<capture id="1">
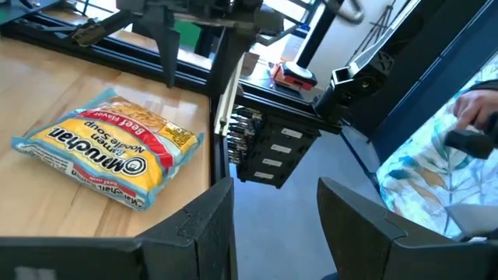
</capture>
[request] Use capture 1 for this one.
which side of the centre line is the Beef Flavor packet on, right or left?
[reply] Left.
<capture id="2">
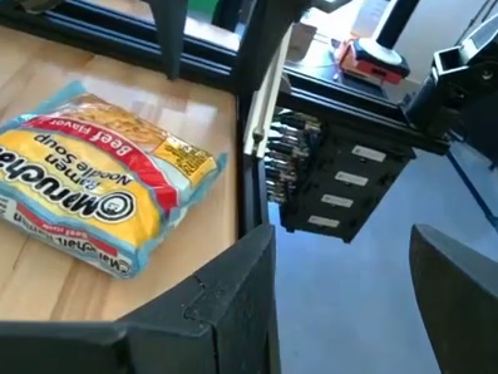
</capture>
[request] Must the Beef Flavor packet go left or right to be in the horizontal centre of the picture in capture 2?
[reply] Right.
